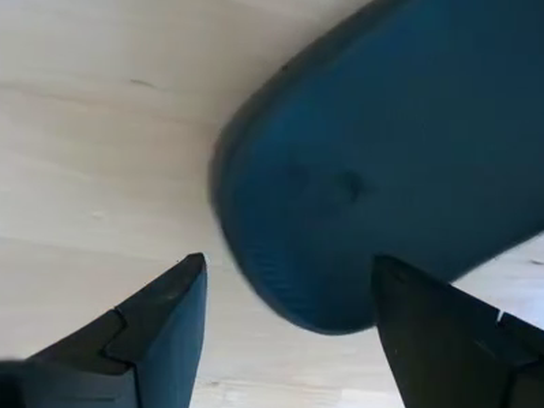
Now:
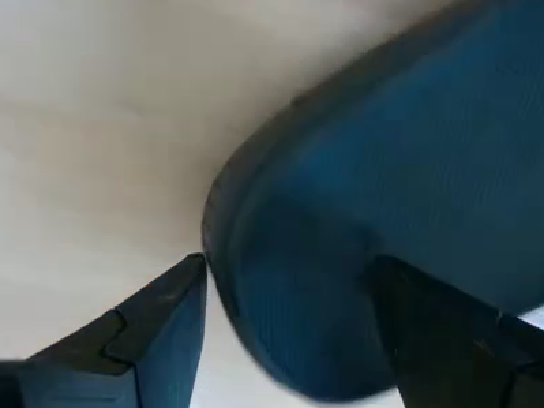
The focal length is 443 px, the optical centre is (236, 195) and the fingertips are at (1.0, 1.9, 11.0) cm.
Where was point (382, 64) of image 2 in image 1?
[354, 29]
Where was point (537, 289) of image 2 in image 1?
[531, 220]
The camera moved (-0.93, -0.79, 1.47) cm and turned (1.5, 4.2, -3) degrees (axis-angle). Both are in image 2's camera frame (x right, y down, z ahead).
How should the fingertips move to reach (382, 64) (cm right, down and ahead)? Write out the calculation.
Match in image 1: (354, 29)
Lens distortion: small
Corrected for the turn = (354, 29) rotated by (-1.5, -4.2, 3) degrees = (327, 50)
Parallax in x = 327 - 382 = -55 px
Pixels from centre = 327 - 236 = 91 px
Depth = (focal length × move right - pixels from centre × move ahead) / parallax = (443 × (-0.93) - 91 × 1.47) / (-55) = (-411.99 - 133.77) / (-55) = -545.76 / (-55) = 9.9 cm
Right of the camera = (x - centre x) × depth / focal length = (382 - 236) × 9.9 / 443 = 3.3 cm
Down from the camera = (y - centre y) × depth / focal length = (64 - 195) × 9.9 / 443 = -2.9 cm
Offset = (right, down, depth) - fingertips = (3.3, -2.9, 9.9) - (1.0, 1.9, 11.0) = (2.3, -4.8, -1.1) cm
Is that point where the fingertips would close? no
